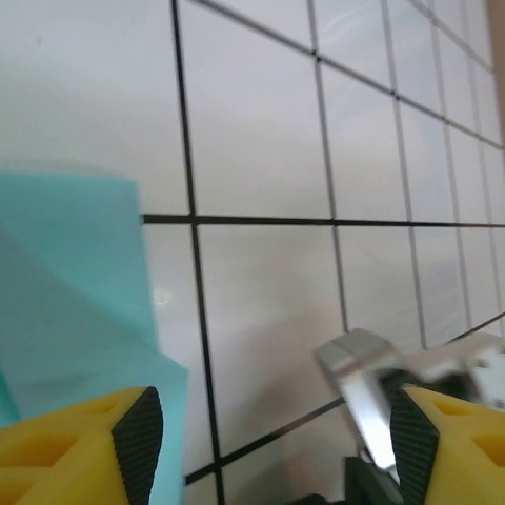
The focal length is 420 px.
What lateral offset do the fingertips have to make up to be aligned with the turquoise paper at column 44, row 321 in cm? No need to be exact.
left 7

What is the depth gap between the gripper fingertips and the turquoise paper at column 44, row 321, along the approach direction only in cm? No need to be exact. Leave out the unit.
4

